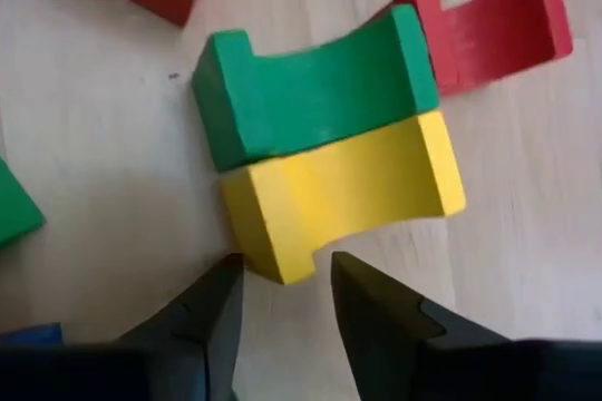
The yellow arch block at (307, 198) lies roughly 0.9 inches from the fingertips.
